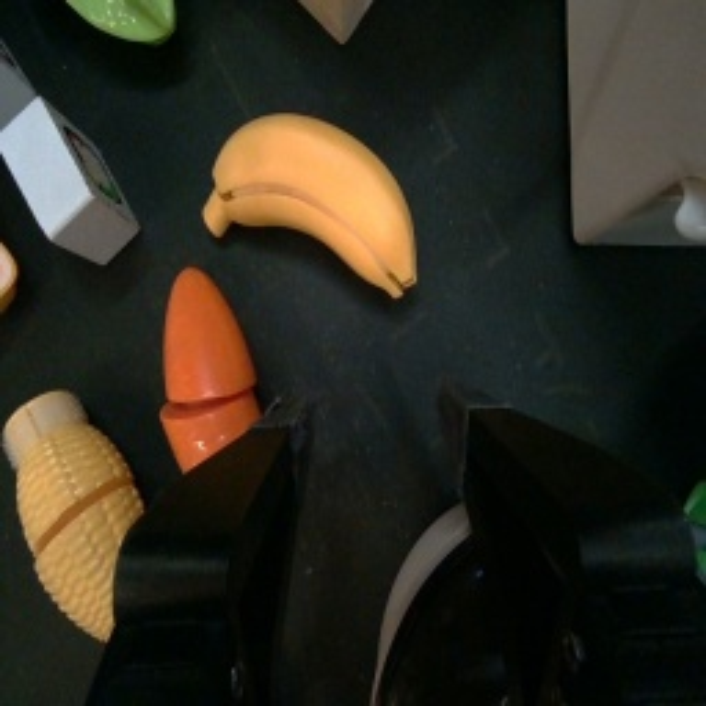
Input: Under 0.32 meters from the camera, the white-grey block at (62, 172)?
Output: yes
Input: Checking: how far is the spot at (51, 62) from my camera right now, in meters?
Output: 0.197 meters
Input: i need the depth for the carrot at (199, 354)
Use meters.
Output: 0.160 meters
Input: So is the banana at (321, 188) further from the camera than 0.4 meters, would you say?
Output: no
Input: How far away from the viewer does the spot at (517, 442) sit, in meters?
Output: 0.098 meters
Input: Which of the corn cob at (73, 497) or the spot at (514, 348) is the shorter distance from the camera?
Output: the corn cob at (73, 497)
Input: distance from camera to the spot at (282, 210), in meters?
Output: 0.171 meters
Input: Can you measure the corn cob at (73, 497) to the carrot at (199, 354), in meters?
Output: 0.059 meters
